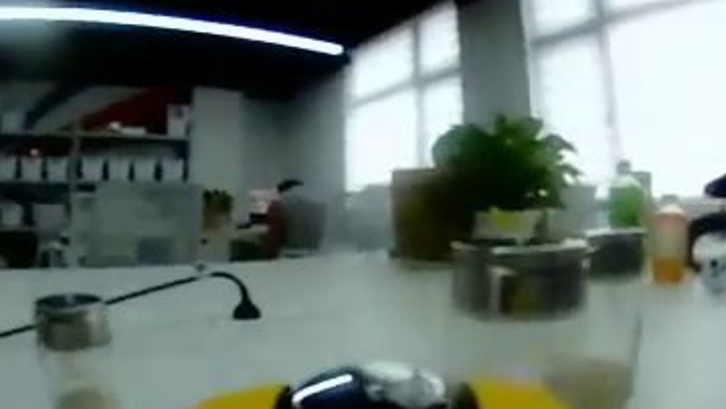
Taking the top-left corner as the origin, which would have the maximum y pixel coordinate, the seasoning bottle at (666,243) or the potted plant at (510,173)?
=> the seasoning bottle
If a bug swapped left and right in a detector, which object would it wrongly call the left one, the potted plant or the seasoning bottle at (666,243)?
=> the seasoning bottle
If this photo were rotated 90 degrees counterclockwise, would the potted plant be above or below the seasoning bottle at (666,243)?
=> below
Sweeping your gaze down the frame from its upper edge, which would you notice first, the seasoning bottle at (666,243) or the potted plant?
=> the potted plant
